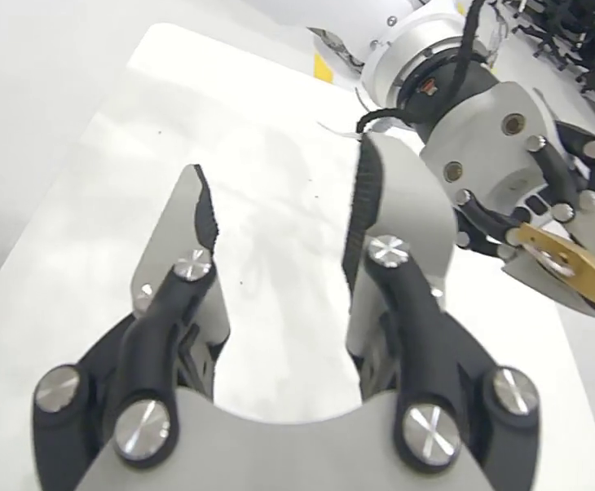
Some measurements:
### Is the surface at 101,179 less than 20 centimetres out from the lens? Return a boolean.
false

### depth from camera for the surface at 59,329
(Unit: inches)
11.1 inches

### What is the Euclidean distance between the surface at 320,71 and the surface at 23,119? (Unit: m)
1.353 metres

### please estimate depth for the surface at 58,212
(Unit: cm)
31.7 centimetres

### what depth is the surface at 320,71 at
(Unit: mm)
1866 millimetres

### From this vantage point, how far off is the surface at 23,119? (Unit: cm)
109.7 centimetres

